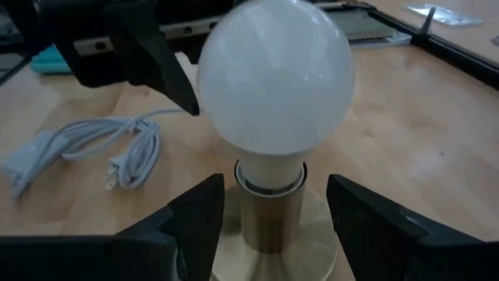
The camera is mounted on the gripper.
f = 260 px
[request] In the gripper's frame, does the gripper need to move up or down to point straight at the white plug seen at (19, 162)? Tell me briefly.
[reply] Move down.
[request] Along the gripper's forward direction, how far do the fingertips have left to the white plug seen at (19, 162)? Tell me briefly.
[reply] Approx. 105 mm.
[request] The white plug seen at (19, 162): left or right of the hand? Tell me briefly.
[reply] Hmm, left.
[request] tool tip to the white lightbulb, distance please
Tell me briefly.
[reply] 48 mm from the fingertips.
